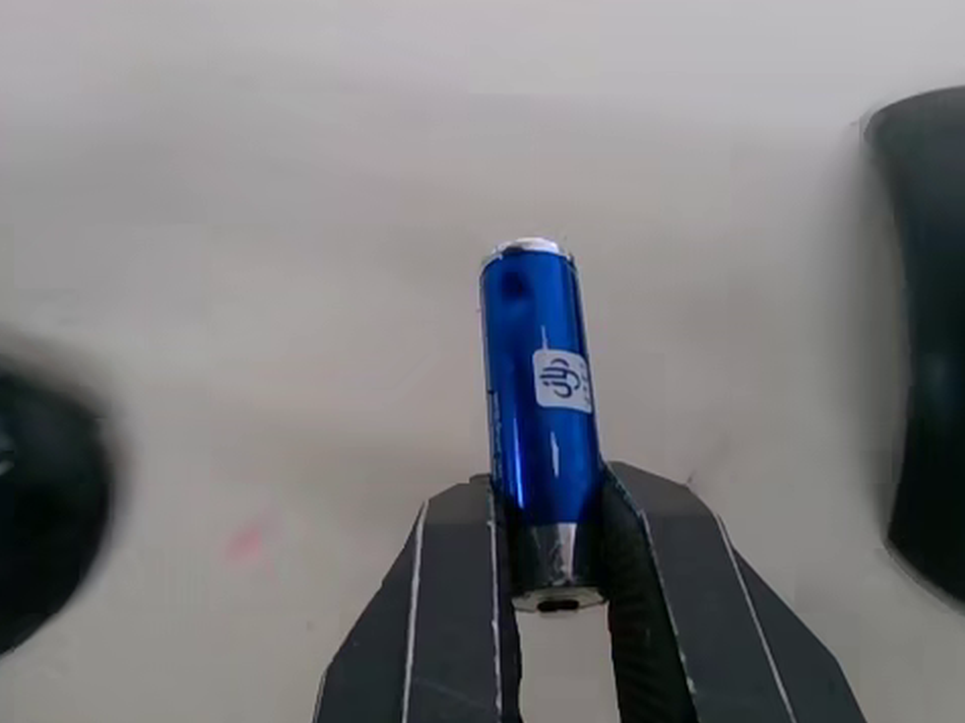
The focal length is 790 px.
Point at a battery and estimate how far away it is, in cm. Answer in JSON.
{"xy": [547, 470], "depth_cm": 9.3}
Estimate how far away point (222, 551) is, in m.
0.153
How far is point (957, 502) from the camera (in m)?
0.131
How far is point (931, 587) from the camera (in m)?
0.131
